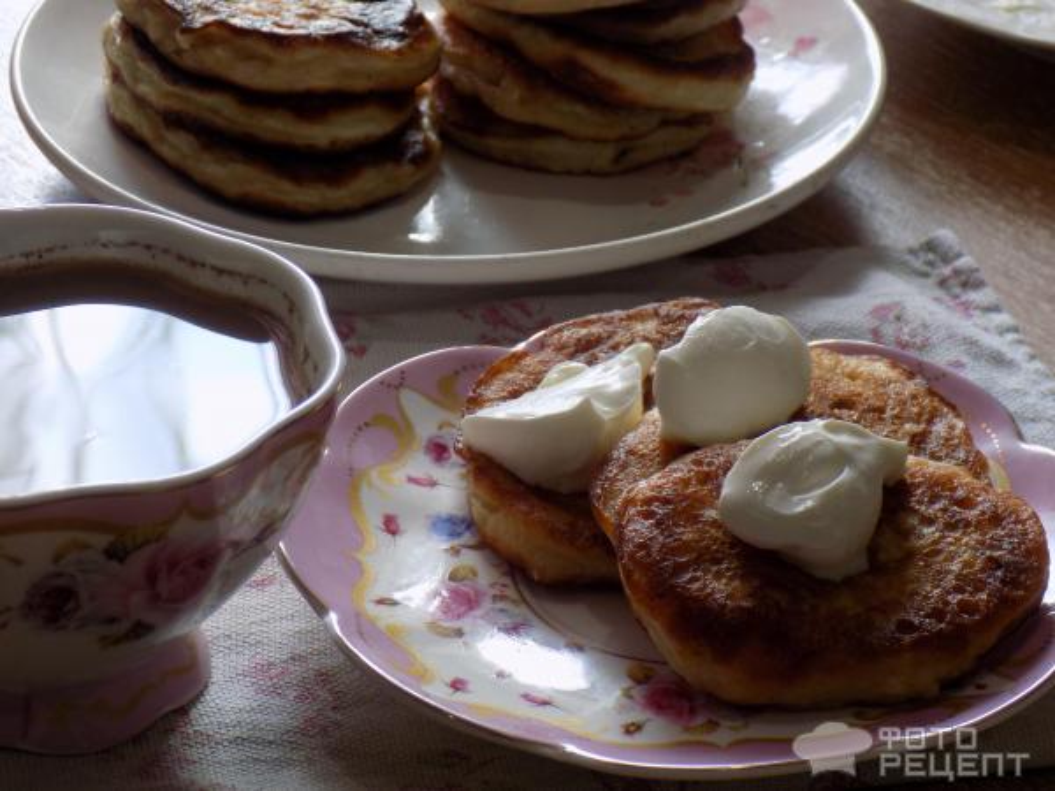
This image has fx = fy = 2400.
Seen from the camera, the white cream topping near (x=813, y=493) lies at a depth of 0.477 m.
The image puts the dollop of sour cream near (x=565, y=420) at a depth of 0.512 m.
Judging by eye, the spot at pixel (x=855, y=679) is 0.464 m from the camera.
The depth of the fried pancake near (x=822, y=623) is 0.466 m.
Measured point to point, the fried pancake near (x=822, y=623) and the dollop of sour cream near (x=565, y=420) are 0.078 m apart.
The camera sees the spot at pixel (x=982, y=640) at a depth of 0.471 m.
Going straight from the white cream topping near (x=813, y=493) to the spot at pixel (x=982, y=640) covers 0.044 m.
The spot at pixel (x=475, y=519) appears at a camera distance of 0.531 m.
